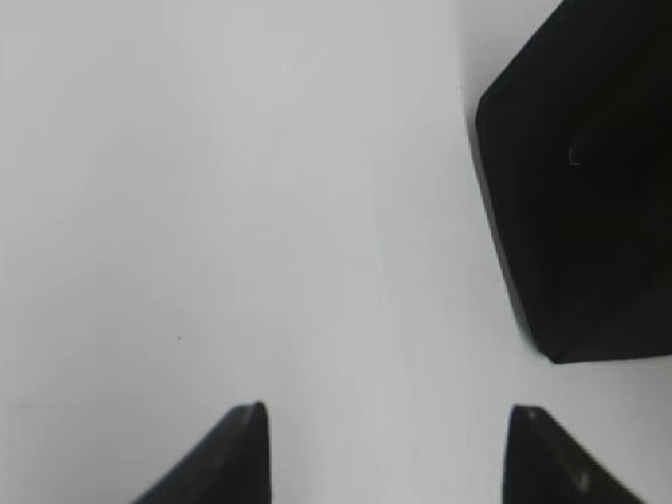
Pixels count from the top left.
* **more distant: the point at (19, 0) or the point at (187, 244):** The point at (19, 0).
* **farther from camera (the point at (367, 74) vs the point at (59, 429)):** The point at (367, 74).
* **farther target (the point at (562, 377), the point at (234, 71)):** The point at (234, 71).
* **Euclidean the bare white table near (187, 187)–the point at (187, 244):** 3.0 centimeters.
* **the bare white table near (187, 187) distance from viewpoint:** 33.9 centimeters.
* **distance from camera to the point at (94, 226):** 32.8 centimeters.
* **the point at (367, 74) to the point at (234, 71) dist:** 6.8 centimeters.
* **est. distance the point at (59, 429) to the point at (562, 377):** 21.3 centimeters.
